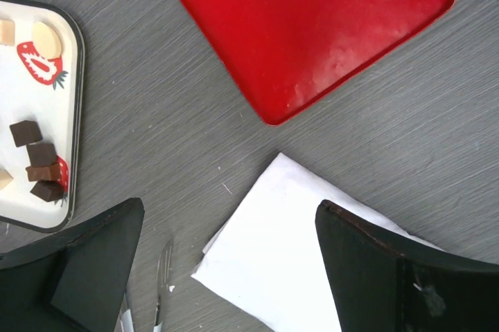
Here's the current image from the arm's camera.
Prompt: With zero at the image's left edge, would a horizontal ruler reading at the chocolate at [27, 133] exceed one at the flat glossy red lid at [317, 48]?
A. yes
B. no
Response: B. no

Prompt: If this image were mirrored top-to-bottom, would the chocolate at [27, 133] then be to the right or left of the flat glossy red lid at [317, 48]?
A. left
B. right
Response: A. left

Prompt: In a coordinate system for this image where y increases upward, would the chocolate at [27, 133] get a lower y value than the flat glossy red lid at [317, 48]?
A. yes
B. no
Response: A. yes

